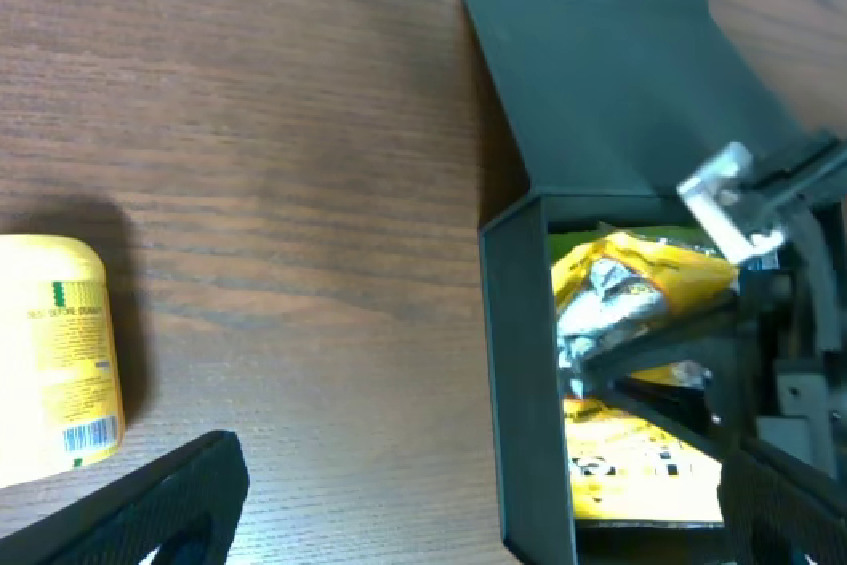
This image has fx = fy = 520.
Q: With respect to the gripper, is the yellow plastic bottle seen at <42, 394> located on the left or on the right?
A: Left
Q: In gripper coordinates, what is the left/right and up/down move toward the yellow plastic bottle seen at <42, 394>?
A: 0.164 m to the left and 0.052 m down
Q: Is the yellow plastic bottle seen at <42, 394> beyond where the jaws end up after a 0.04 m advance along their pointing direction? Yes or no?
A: Yes
